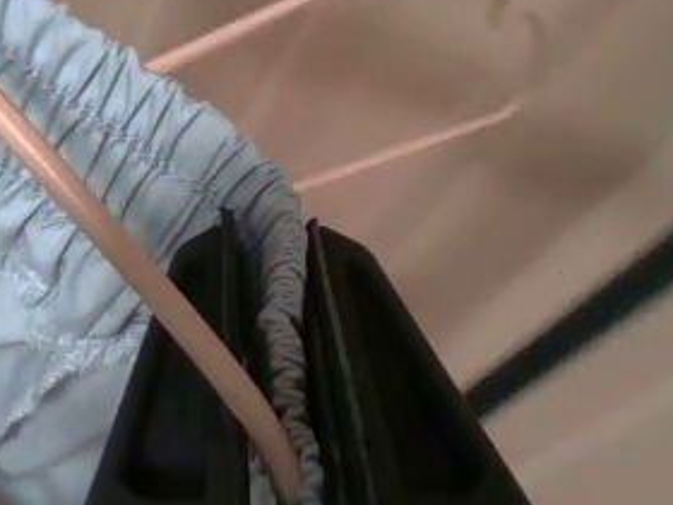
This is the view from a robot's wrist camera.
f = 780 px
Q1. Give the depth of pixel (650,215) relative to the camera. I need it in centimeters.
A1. Maybe 72.0 centimeters.

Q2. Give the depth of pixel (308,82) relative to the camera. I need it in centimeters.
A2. Maybe 63.3 centimeters.

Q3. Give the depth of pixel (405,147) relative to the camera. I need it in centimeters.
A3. Maybe 66.7 centimeters.

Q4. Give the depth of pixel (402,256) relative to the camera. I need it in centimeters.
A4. Maybe 77.7 centimeters.

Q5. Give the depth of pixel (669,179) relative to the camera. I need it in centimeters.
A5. Maybe 68.7 centimeters.

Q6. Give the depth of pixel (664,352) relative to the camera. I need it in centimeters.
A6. Maybe 82.6 centimeters.

